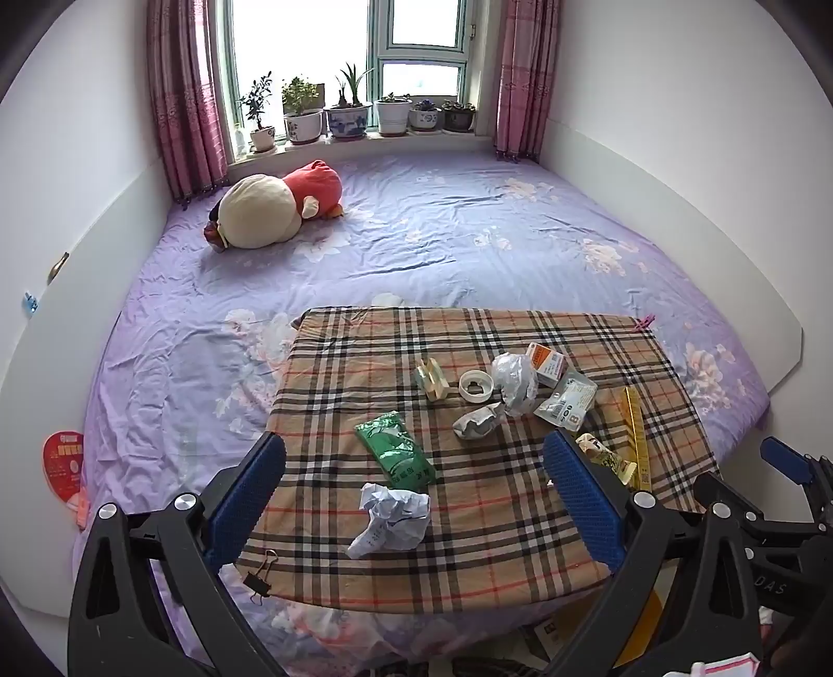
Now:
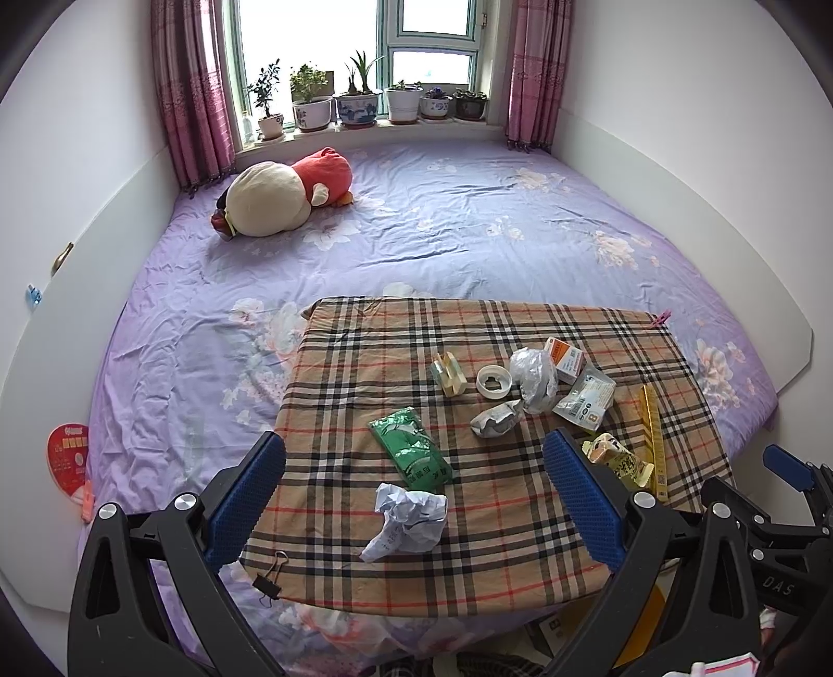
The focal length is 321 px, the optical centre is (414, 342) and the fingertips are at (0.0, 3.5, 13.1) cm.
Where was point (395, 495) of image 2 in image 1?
[378, 493]
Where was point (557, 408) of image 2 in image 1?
[538, 410]
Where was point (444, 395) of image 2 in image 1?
[427, 399]
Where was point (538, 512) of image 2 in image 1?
[521, 511]
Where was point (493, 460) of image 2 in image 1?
[475, 461]
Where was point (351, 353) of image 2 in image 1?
[338, 360]
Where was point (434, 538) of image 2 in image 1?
[418, 535]
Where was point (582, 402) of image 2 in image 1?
[563, 404]
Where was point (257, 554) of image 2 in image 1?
[248, 553]
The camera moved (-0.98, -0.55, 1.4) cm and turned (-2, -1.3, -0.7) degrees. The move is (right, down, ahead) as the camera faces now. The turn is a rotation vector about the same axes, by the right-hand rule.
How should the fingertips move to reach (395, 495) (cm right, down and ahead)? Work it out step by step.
In image 1: (378, 493)
Lens distortion: small
Without the rotation = (378, 493) rotated by (2, 1.3, 0.7) degrees = (384, 479)
Parallax in y = 479 - 495 = -16 px
Pixels from centre = 479 - 342 = 137 px
Depth = (focal length * move down - pixels from centre * move ahead) / parallax = (321 * (-0.55) - 137 * 1.4) / (-16) = (-176.55 - 191.8) / (-16) = -368.35 / (-16) = 23.0 cm
Right of the camera ~ -1.5 cm
Down from the camera ~ 11.9 cm
From the fingertips = (right, down, depth) - fingertips = (-1.5, 11.9, 23.0) - (0.0, 3.5, 13.1) = (-1.5, 8.4, 9.9) cm
Between the fingers? no
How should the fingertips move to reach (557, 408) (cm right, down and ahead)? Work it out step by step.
In image 1: (538, 410)
Lens distortion: too large to triangulate
Depth by eye ~ 32.2 cm
Right of the camera ~ 15.7 cm
Down from the camera ~ 7.2 cm
From the fingertips = (right, down, depth) - fingertips = (15.7, 7.2, 32.2) - (0.0, 3.5, 13.1) = (15.7, 3.7, 19.1) cm
Between the fingers? no
